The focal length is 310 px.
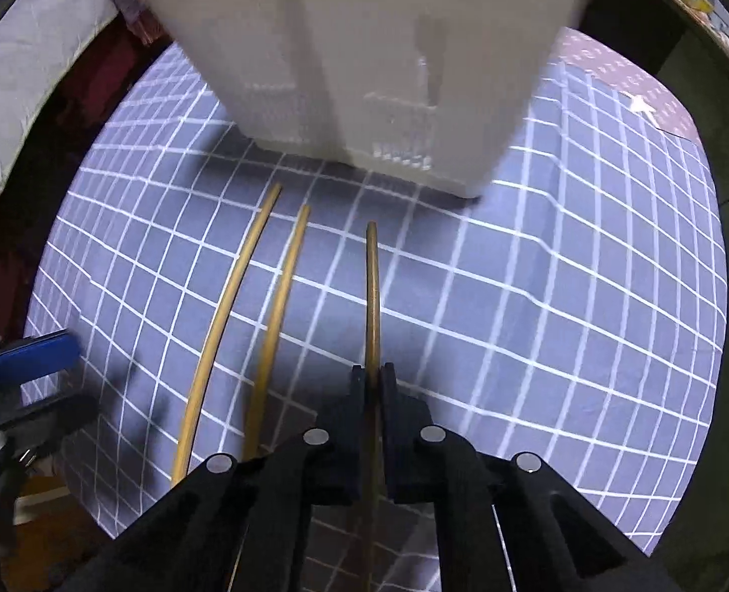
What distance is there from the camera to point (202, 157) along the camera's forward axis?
0.167 m

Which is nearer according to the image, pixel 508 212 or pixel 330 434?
pixel 330 434

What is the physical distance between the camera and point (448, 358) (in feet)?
0.425

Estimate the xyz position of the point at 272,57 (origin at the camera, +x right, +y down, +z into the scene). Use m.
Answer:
(-0.031, -0.080, 0.077)

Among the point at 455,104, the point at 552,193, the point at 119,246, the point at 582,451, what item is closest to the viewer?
the point at 455,104

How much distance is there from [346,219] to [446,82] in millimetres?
86

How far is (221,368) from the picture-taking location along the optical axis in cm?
14.0

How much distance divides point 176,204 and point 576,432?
10.22 inches

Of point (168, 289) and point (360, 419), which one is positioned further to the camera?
point (168, 289)

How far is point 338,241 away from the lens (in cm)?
14.5

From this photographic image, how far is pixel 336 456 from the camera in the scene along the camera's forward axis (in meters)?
0.075

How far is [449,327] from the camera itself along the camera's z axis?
132mm

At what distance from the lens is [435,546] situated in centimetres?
11.2

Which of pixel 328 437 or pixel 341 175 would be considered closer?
pixel 328 437

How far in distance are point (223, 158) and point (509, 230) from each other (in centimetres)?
16.9

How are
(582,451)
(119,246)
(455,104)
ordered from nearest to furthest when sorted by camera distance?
(455,104)
(582,451)
(119,246)

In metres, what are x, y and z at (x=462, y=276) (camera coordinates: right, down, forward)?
(0.044, -0.009, 0.135)

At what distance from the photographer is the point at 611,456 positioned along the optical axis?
0.109 meters

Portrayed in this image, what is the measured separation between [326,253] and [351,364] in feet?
0.174

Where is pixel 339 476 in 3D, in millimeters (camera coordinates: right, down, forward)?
(-6, 45, 68)

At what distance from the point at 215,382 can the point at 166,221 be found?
0.105 m

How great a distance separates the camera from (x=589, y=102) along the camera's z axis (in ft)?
0.482

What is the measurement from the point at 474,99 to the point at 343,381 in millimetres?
120
